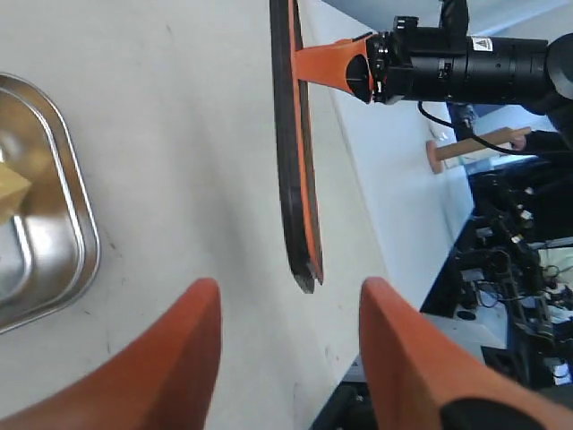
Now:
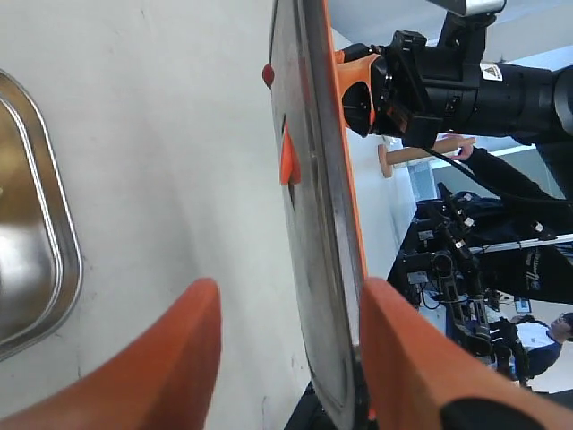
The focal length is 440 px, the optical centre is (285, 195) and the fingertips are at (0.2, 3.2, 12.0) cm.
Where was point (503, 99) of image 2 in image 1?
[493, 67]
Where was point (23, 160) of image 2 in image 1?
[50, 159]
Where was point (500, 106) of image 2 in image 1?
[490, 73]
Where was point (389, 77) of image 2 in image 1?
[384, 50]
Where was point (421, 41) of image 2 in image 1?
[414, 21]
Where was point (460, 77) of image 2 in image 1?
[448, 48]
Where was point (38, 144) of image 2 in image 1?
[61, 144]
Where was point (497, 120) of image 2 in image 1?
[492, 87]
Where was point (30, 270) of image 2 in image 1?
[58, 251]
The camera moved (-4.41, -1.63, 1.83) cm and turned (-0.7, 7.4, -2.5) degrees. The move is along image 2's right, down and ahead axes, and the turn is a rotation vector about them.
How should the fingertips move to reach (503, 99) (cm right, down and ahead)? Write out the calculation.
Same point in image 1: (493, 67)
Lens distortion: small
Corrected for the turn = (493, 67) rotated by (0.7, -7.4, 2.5) degrees = (433, 75)
Shift in x = 433 - 503 = -70 px
Pixels from centre = 433 - 285 = 148 px
Depth = (focal length · move right - pixels from centre · move ahead) / shift = (440 · (-4.41) - 148 · 1.83) / (-70) = (-1940.4 - 270.84) / (-70) = -2211.24 / (-70) = 31.6 cm
Right of the camera ≈ 15.5 cm
Down from the camera ≈ -6.8 cm
Offset = (right, down, depth) - fingertips = (15.5, -6.8, 31.6) - (0.2, 3.2, 12.0) = (15.3, -10.0, 19.6) cm
Between the fingers? no
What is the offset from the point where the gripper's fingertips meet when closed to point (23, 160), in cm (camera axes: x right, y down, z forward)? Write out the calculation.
Same point in image 1: (50, 159)
Lens distortion: small
Corrected for the turn = (50, 159) rotated by (0.7, -7.4, 2.5) degrees = (-27, 138)
Shift in x = -27 - 23 = -50 px
Pixels from centre = -27 - 285 = -312 px
Depth = (focal length · move right - pixels from centre · move ahead) / shift = (440 · (-4.41) - (-312) · 1.83) / (-50) = (-1940.4 - (-570.96)) / (-50) = -1369.44 / (-50) = 27.4 cm
Right of the camera ≈ -16.1 cm
Down from the camera ≈ -2.1 cm
Offset = (right, down, depth) - fingertips = (-16.1, -2.1, 27.4) - (0.2, 3.2, 12.0) = (-16.3, -5.3, 15.4) cm
Between the fingers? no
